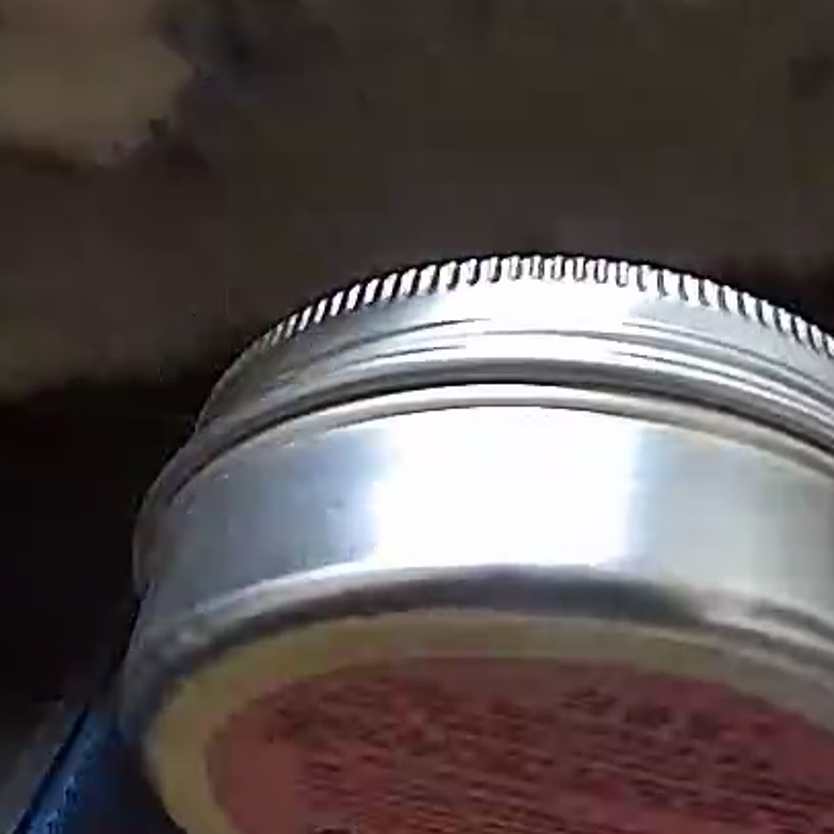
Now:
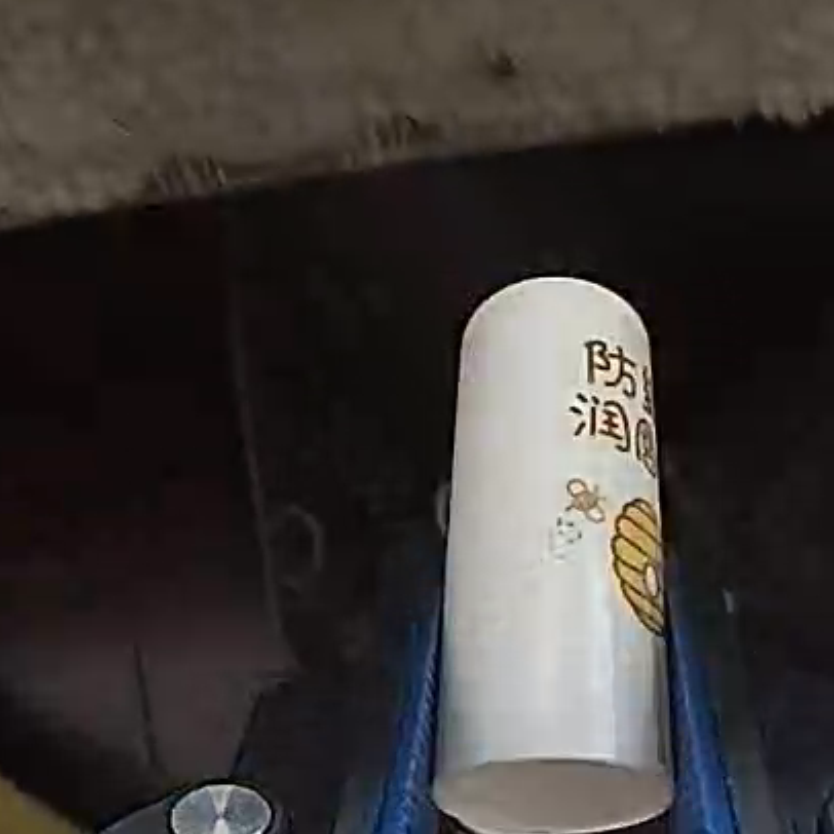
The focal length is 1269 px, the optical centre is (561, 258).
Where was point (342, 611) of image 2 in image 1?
hidden
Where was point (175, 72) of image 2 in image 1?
[229, 252]
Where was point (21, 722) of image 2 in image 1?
hidden
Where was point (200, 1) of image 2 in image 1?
[252, 193]
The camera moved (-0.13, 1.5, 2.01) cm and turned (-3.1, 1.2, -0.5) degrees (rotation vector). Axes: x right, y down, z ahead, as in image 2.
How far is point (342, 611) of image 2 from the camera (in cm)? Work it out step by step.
In image 1: hidden, so can't triangulate
Depth by eye ≈ 22.7 cm
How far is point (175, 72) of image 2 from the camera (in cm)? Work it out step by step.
In image 1: (229, 252)
Lens distortion: too large to triangulate
Depth by eye ≈ 17.9 cm
